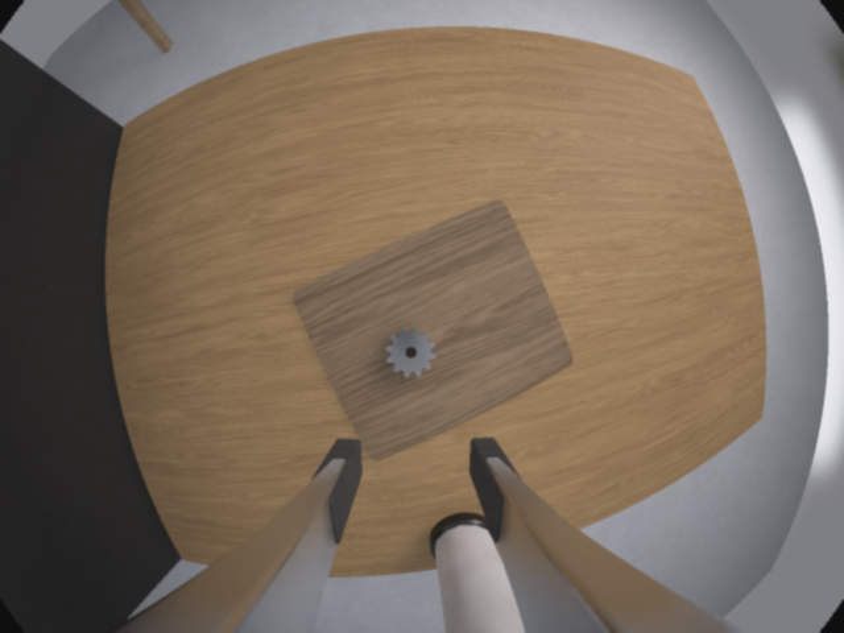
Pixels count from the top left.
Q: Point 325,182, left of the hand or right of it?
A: Left
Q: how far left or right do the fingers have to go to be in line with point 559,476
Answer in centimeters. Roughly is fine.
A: Right: 20 centimeters
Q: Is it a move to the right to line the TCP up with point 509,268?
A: Yes
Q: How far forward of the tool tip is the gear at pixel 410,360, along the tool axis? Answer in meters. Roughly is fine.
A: 0.24 meters
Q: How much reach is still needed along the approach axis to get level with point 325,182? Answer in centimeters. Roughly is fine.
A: 26 centimeters
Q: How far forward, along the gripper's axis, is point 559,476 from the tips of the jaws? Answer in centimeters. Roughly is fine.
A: 26 centimeters
